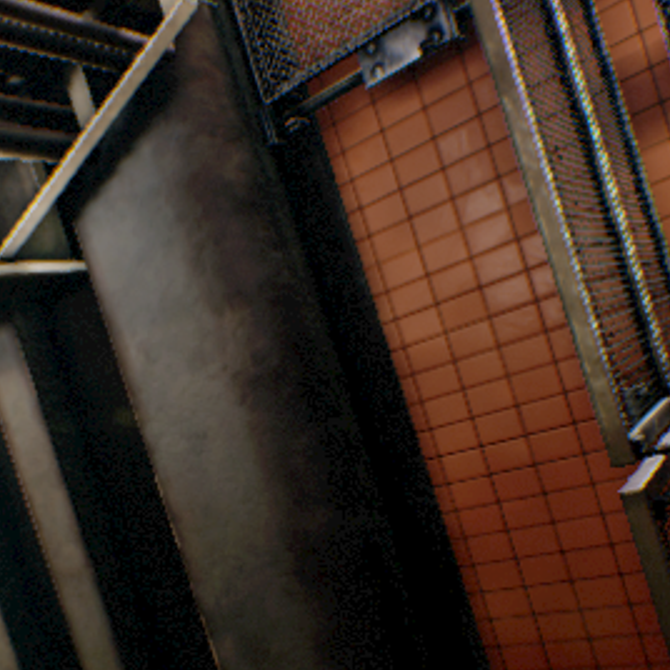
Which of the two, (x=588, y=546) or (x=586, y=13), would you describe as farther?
(x=588, y=546)

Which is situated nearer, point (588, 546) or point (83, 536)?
point (588, 546)

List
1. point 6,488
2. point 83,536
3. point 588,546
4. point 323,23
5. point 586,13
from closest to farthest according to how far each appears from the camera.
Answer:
1. point 586,13
2. point 588,546
3. point 323,23
4. point 83,536
5. point 6,488

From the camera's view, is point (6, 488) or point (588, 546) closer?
point (588, 546)

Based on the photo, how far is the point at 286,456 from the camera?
5210mm

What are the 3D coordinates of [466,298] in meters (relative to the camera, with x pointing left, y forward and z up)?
(-0.77, 5.19, 0.18)

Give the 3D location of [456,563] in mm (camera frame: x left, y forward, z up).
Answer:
(-792, 5330, -1554)

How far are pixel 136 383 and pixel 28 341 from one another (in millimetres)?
1268

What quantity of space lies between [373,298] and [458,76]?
4.52ft

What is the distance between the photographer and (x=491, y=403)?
516cm

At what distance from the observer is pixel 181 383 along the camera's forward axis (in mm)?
5557

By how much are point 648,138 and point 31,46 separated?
338cm

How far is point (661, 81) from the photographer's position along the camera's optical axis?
15.3 feet

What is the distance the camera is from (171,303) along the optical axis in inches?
218

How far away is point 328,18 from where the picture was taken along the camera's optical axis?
5.19 metres

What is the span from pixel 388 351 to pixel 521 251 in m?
1.03

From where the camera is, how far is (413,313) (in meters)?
5.35

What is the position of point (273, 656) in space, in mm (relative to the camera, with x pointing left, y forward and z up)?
(435, 5377, -2285)

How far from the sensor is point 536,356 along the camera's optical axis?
16.4ft

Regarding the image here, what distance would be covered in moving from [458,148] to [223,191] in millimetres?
1464

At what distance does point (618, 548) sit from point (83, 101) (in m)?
4.29

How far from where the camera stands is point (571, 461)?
4.95 m

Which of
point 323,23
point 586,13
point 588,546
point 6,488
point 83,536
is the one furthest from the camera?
point 6,488
